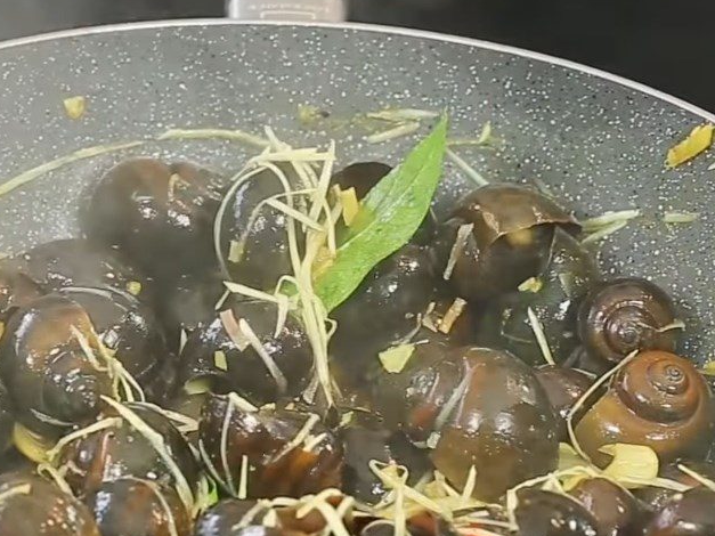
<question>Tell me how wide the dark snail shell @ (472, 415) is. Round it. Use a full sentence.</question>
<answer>The width across the dark snail shell @ (472, 415) works out to 0.03 m.</answer>
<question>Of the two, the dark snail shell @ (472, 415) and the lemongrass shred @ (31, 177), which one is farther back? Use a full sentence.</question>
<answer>Of the two, the dark snail shell @ (472, 415) and the lemongrass shred @ (31, 177), the farther is the lemongrass shred.</answer>
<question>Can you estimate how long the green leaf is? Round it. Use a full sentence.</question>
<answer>Taking its longest dimension, the green leaf measures about 0.06 m.</answer>
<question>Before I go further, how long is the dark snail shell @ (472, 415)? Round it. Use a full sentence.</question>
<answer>Physically, the dark snail shell @ (472, 415) is about 0.05 m in length.</answer>
